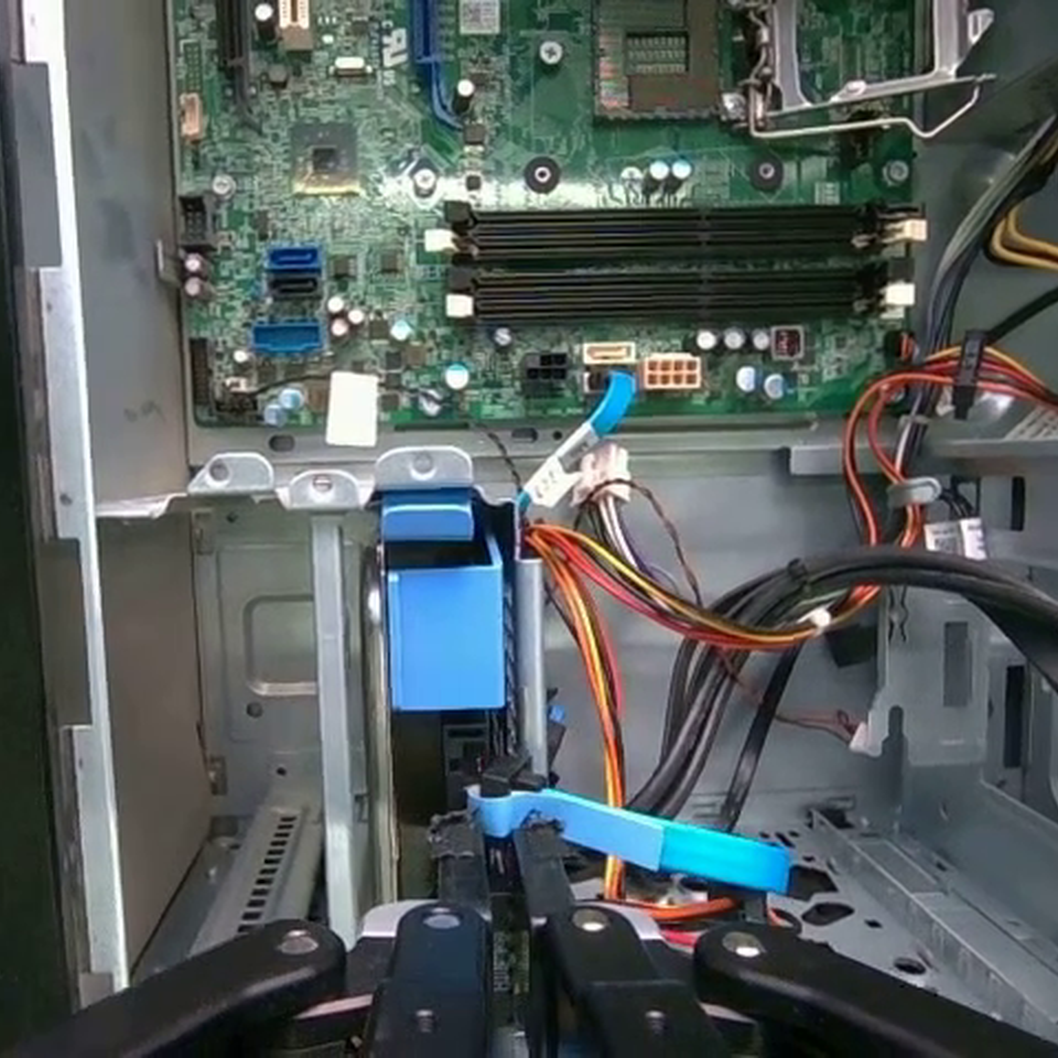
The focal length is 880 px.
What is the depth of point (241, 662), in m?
0.31
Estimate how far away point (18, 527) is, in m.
0.14
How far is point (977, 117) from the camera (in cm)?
28.1
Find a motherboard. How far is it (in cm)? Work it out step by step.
Location: (477, 203)
Edges: (179, 213), (913, 213)
Apparent size = 913 − 179 = 734 px
True size ≈ 23.7 cm
Depth = focal length × true size / apparent size = 880 × 23.7 / 734 = 28.4 cm
